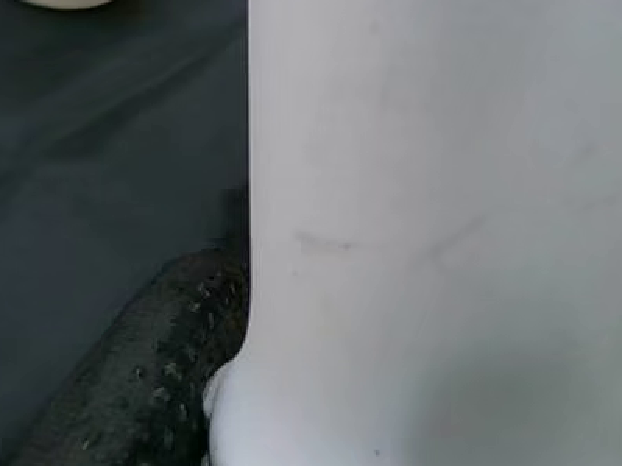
Query: Estimate how far from the lens the spot at pixel x=276, y=156 is. Measure in meters. Leave out the unit.
Result: 0.059
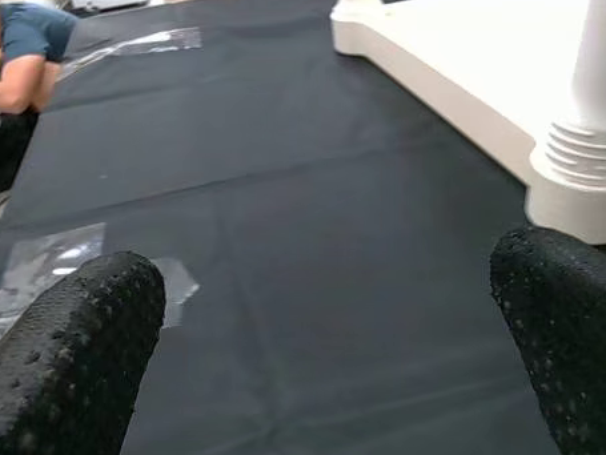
Query: Estimate how far from the lens the spot at pixel x=353, y=398 is. Measure in meters. Leave out the unit.
Result: 0.208
